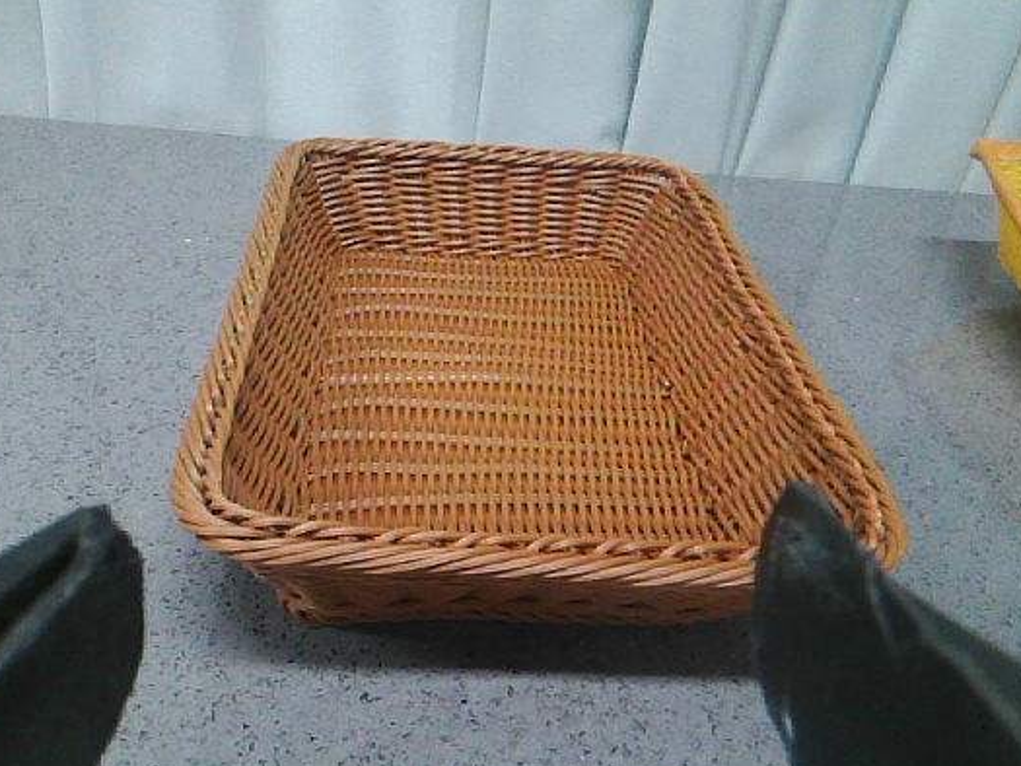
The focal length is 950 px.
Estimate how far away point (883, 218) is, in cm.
71.5
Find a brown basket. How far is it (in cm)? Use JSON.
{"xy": [512, 387], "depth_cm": 45.9}
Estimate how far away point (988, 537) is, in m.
0.419
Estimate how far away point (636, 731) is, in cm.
31.8
